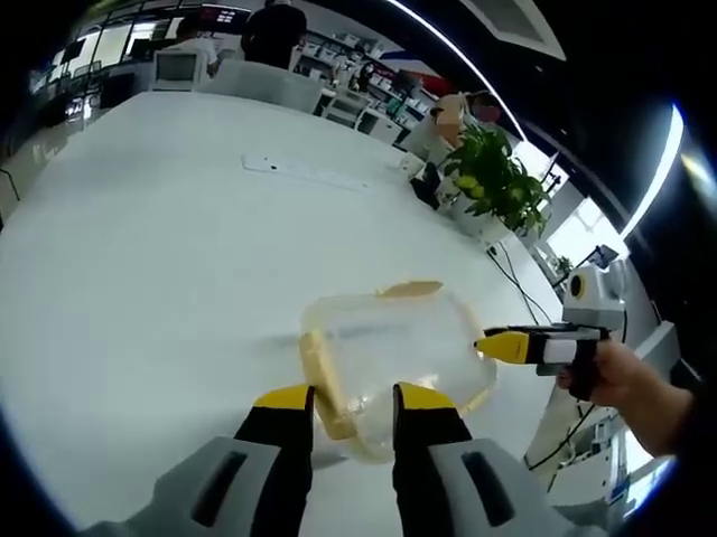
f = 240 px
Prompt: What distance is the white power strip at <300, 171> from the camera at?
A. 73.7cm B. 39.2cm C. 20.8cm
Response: B. 39.2cm

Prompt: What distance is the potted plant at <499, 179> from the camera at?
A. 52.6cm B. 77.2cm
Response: A. 52.6cm

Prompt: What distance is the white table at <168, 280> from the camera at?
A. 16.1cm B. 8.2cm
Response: A. 16.1cm

